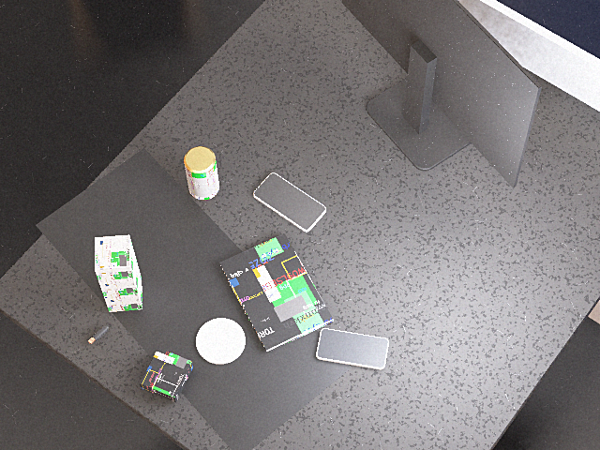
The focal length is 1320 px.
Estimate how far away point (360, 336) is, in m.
2.68
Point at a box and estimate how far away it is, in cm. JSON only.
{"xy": [118, 273], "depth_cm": 257.0}
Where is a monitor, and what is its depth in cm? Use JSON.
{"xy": [450, 79], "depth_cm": 267.9}
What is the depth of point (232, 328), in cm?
269.7
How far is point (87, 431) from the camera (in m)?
3.55
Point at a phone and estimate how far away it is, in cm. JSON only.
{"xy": [352, 349], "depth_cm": 266.7}
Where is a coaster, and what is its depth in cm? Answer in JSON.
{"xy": [220, 340], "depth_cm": 268.5}
